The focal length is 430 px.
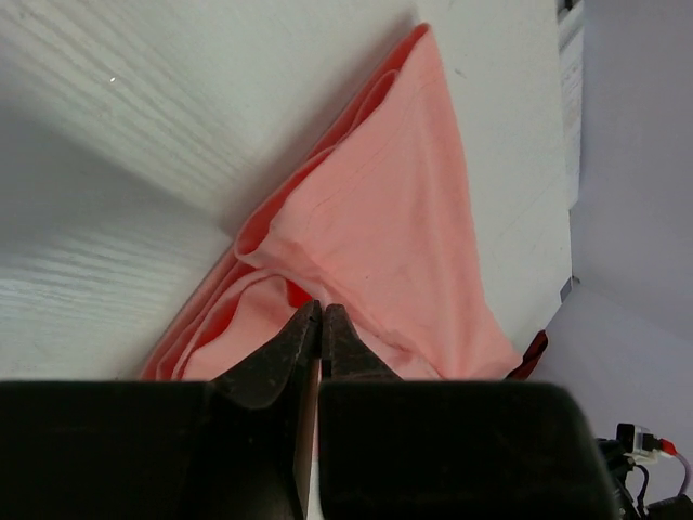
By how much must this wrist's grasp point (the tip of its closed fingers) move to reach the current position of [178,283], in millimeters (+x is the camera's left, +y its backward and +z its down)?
(55, -11, -10)

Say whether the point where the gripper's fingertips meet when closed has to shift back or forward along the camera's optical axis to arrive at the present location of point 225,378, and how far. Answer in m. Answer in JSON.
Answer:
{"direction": "back", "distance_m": 0.068}

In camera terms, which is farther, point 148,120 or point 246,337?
point 246,337

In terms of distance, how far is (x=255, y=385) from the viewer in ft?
0.253

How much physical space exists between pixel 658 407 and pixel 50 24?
1.007m

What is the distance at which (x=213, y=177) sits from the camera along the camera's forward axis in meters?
0.148

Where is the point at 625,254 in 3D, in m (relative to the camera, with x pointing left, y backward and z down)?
(-0.423, -0.621, -0.015)

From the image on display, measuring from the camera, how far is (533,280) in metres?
0.560

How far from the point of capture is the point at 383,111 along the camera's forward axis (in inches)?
6.54

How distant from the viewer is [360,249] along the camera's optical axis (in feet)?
0.699

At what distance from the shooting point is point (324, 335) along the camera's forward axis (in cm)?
11.1

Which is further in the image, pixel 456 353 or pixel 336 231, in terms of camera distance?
pixel 456 353

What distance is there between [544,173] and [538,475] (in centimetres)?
40.2

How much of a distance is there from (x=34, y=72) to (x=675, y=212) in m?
0.555

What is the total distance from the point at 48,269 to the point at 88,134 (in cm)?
4.2

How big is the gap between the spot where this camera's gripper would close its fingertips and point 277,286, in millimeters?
41

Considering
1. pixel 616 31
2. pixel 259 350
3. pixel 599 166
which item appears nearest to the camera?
pixel 259 350

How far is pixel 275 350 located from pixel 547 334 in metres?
0.936

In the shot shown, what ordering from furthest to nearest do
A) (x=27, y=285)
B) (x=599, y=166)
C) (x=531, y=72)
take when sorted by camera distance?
(x=599, y=166), (x=531, y=72), (x=27, y=285)

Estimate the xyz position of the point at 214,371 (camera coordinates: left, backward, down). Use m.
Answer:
(0.052, -0.180, 0.045)

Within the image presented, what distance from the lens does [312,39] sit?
14.7 centimetres

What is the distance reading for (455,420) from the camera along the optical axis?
1.28 inches

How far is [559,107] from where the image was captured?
328 mm

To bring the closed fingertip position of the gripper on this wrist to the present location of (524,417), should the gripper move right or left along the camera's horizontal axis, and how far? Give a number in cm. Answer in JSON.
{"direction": "right", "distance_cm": 2.0}

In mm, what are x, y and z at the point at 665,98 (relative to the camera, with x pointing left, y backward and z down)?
(-249, -320, -126)

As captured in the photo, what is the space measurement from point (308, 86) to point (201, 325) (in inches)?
3.92

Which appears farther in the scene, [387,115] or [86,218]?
[387,115]
